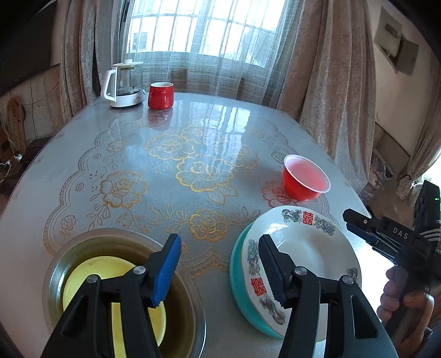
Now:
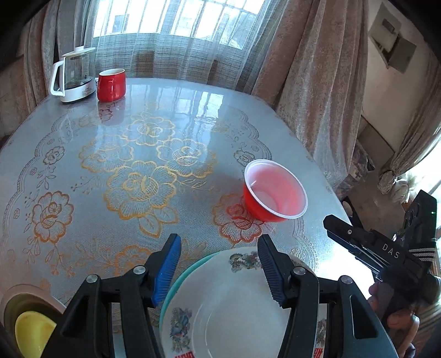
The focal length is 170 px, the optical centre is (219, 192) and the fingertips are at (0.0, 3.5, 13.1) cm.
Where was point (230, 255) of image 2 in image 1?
[282, 209]
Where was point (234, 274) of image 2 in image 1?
[285, 224]
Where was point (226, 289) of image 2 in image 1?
[280, 235]
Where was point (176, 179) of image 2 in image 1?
[232, 168]
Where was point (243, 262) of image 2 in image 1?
[290, 216]
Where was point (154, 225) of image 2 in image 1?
[220, 196]
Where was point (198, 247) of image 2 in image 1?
[254, 213]
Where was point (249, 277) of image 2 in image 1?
[295, 228]
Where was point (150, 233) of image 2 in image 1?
[217, 201]
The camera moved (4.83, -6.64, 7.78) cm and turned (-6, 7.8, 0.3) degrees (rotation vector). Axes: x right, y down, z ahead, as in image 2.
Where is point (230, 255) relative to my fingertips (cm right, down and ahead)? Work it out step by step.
Match in image 1: (282, 209)
Lens distortion: small
Without the rotation = (282, 209) rotated by (6, -7.8, -0.3) degrees = (257, 191)
Parallax in y = 191 - 255 = -64 px
Pixels from centre = 191 - 192 = -1 px
Depth = (focal length × move down - pixels from centre × move ahead) / parallax = (170 × (-6.64) - (-1) × 7.78) / (-64) = (-1128.8 - (-7.78)) / (-64) = -1121.02 / (-64) = 17.5 cm
Right of the camera ≈ 1.3 cm
Down from the camera ≈ 6.8 cm
Offset = (right, down, depth) - fingertips = (1.3, 6.8, 17.5) - (0.0, 3.5, 13.1) = (1.3, 3.3, 4.4) cm
Would closing now pinch that exact spot? no
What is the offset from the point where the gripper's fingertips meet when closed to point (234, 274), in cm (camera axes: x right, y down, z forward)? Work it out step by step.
Match in image 1: (285, 224)
Lens distortion: too large to triangulate
Estimated depth ≈ 16.6 cm
Right of the camera ≈ 1.6 cm
Down from the camera ≈ 8.8 cm
Offset = (right, down, depth) - fingertips = (1.6, 8.8, 16.6) - (0.0, 3.5, 13.1) = (1.6, 5.3, 3.5) cm
Would closing now pinch that exact spot? no
